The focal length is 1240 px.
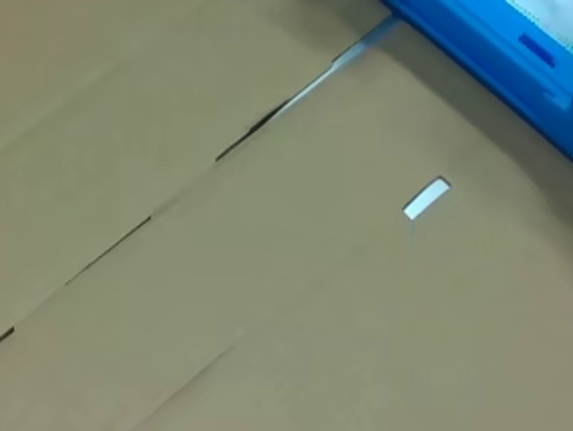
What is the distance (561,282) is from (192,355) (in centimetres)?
17.2

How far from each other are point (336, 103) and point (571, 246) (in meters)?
0.131

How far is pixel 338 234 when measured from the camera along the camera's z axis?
22.86 inches

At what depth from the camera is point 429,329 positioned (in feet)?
1.846

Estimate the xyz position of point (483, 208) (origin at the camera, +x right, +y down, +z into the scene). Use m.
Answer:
(0.093, -0.003, 0.589)

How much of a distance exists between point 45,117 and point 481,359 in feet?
0.777

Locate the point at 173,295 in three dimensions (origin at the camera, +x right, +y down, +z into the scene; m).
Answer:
(-0.051, 0.036, 0.565)

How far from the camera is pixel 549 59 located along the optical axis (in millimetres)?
558

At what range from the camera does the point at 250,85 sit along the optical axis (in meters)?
0.614

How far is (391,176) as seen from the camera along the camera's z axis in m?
0.595

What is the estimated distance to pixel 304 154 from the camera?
1.964ft

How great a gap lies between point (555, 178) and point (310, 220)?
120mm

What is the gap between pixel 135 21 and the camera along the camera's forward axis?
62.7cm

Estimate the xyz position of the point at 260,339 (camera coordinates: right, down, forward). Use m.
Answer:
(-0.012, 0.056, 0.558)

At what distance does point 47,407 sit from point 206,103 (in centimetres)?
16.7

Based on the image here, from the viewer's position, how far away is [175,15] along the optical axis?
630 millimetres

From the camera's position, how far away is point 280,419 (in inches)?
21.37

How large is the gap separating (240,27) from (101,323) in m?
0.171
